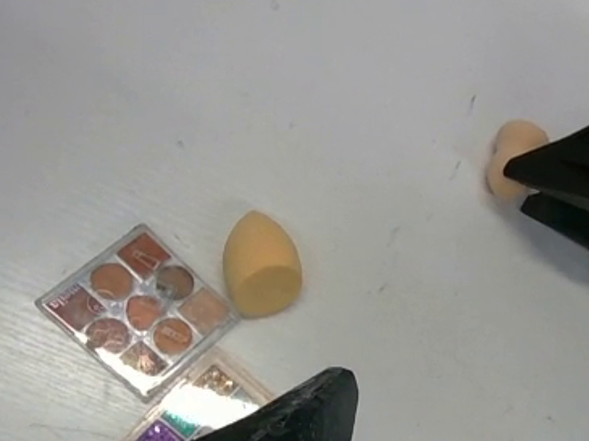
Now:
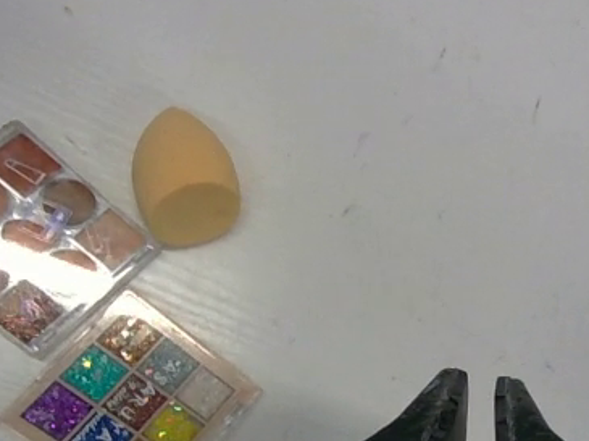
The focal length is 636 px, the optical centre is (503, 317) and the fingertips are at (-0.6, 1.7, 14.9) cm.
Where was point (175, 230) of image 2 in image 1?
[251, 303]
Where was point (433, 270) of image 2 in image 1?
[451, 337]
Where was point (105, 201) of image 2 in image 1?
[201, 281]
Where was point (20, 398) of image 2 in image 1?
[131, 431]
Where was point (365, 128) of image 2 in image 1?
[396, 224]
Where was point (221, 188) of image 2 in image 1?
[289, 270]
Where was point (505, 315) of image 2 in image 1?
[512, 374]
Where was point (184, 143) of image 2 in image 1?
[263, 237]
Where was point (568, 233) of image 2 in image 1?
[563, 306]
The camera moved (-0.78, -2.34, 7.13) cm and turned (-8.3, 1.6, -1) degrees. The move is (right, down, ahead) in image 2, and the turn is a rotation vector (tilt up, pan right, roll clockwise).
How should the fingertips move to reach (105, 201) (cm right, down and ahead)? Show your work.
Match in image 1: (201, 281)
Lens distortion: small
Corrected for the turn = (201, 281) rotated by (8.3, -1.6, 1) degrees = (174, 180)
Disparity in x = 174 − 105 = 69 px
Pixels from centre = 174 − 503 = -329 px
Depth = (focal length × move right − pixels from centre × move ahead) ÷ disparity = (636 × (-0.78) − (-329) × 7.13) ÷ 69 = (-496.08 − (-2345.77)) ÷ 69 = 1849.69 ÷ 69 = 26.8 cm
Right of the camera ≈ -17.0 cm
Down from the camera ≈ -5.0 cm
Offset = (right, down, depth) − fingertips = (-17.0, -5.0, 26.8) − (-0.6, 1.7, 14.9) = (-16.4, -6.7, 11.9) cm
If I closed now, would that point be between the fingertips? no
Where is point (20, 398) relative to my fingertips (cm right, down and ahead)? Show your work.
Match in image 1: (131, 431)
Lens distortion: small
Corrected for the turn = (131, 431) rotated by (8.3, -1.6, 1) degrees = (111, 332)
Disparity in x = 111 − 20 = 91 px
Pixels from centre = 111 − 503 = -392 px
Depth = (focal length × move right − pixels from centre × move ahead) ÷ disparity = (636 × (-0.78) − (-392) × 7.13) ÷ 91 = (-496.08 − (-2794.96)) ÷ 91 = 2298.88 ÷ 91 = 25.3 cm
Right of the camera ≈ -19.5 cm
Down from the camera ≈ 3.2 cm
Offset = (right, down, depth) − fingertips = (-19.5, 3.2, 25.3) − (-0.6, 1.7, 14.9) = (-18.9, 1.5, 10.4) cm
If I closed now, would that point be between the fingertips? no
